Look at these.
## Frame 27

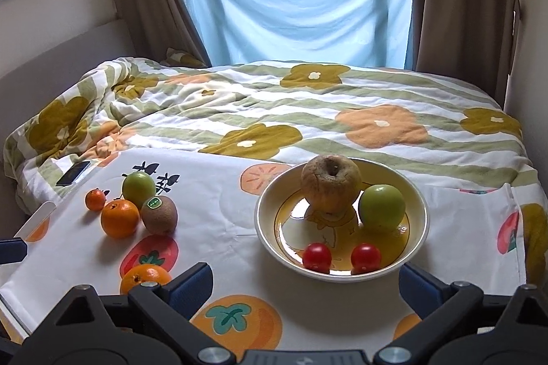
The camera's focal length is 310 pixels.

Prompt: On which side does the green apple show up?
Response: right

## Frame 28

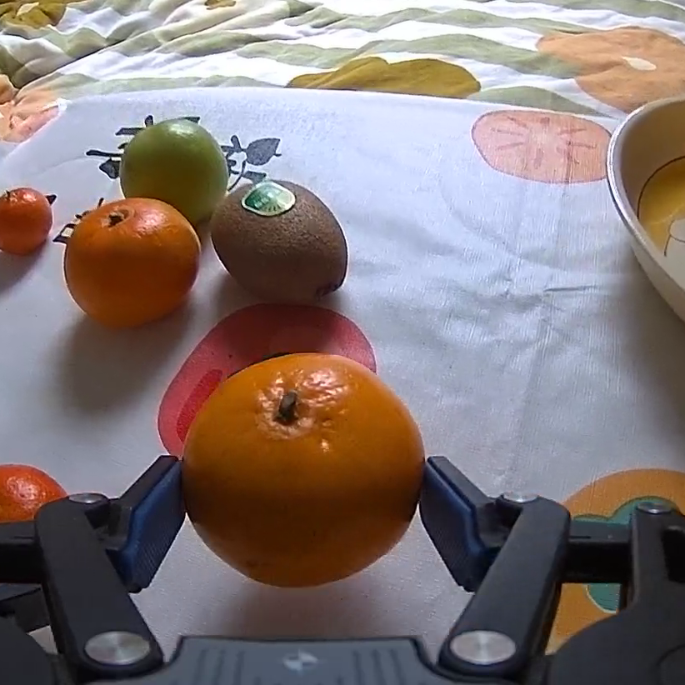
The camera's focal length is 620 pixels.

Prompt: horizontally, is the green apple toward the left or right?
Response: left

